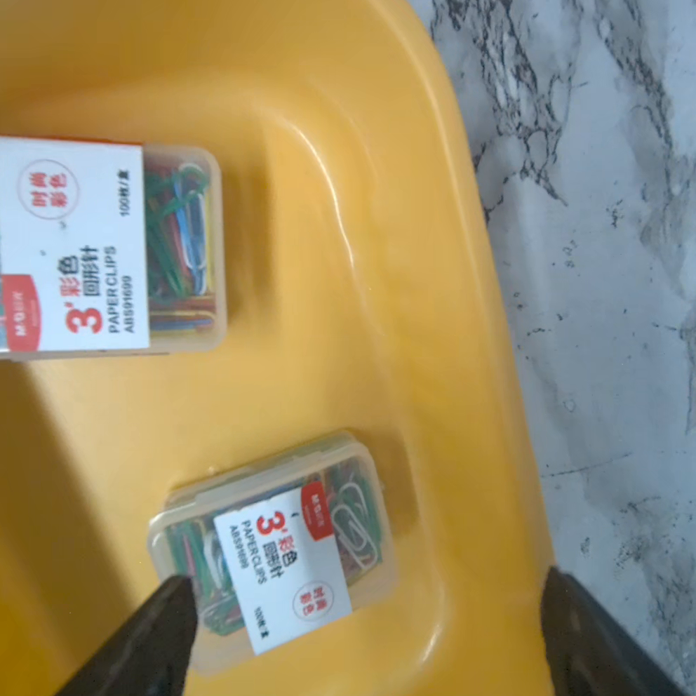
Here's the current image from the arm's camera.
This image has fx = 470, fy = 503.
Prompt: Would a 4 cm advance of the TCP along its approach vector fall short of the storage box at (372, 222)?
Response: yes

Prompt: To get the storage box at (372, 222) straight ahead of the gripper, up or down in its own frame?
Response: up

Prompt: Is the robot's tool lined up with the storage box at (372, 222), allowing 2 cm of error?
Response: no

